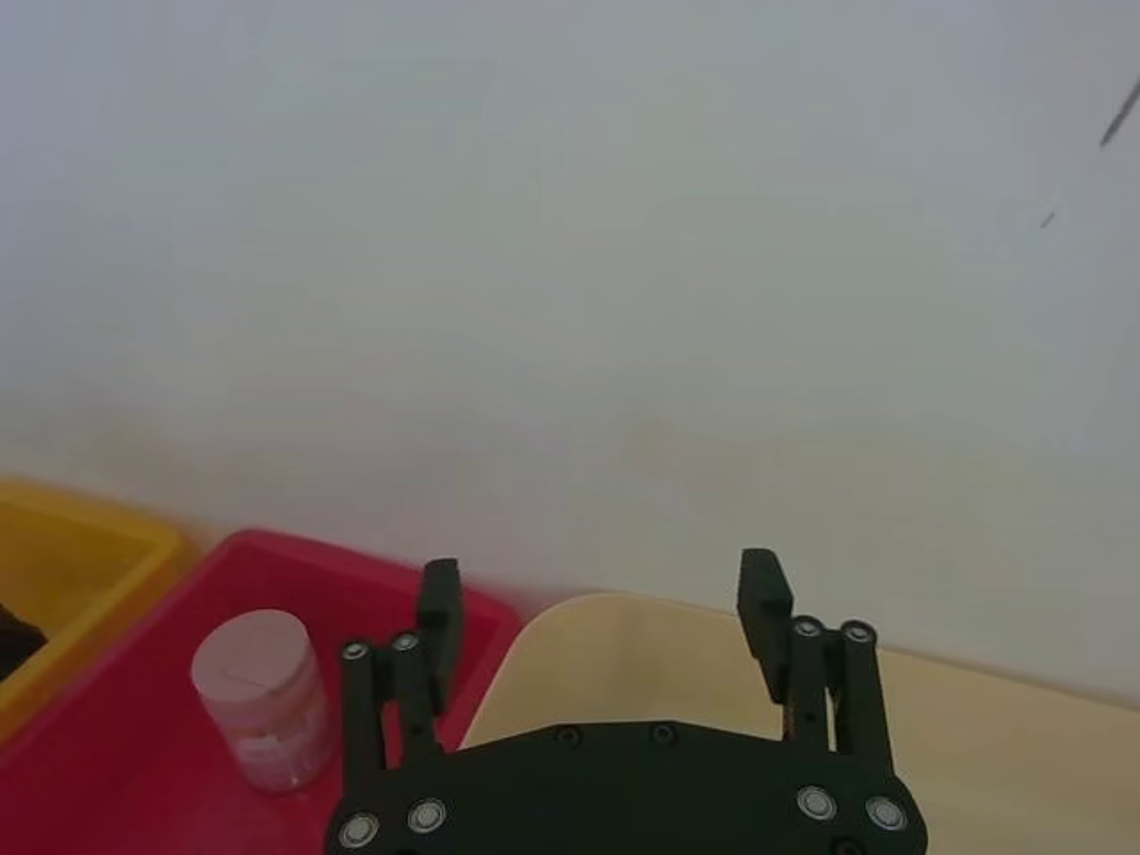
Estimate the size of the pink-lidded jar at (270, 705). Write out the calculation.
Physical size ~ 8.9 cm
Endpoints: (233, 618), (304, 783)
Apparent size = sqrt((304 - 233)**2 + (783 - 618)**2) = 180 px
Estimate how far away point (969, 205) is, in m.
0.22
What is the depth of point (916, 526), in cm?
29.1
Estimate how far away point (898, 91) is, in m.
0.21
